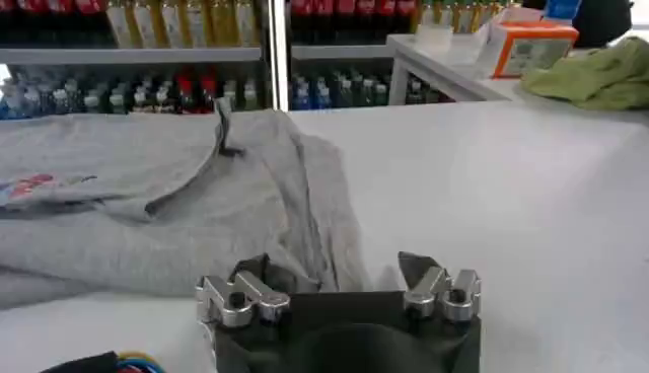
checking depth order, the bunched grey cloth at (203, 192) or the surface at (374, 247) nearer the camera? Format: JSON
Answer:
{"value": "surface at (374, 247)"}
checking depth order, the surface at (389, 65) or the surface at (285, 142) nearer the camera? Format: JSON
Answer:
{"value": "surface at (285, 142)"}
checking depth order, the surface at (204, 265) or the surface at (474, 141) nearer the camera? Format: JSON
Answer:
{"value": "surface at (204, 265)"}
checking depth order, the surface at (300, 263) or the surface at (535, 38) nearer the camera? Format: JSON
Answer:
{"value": "surface at (300, 263)"}
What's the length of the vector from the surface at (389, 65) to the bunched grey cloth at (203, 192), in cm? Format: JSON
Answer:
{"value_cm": 127.6}
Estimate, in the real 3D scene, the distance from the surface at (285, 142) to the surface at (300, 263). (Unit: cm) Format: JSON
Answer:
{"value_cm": 17.8}
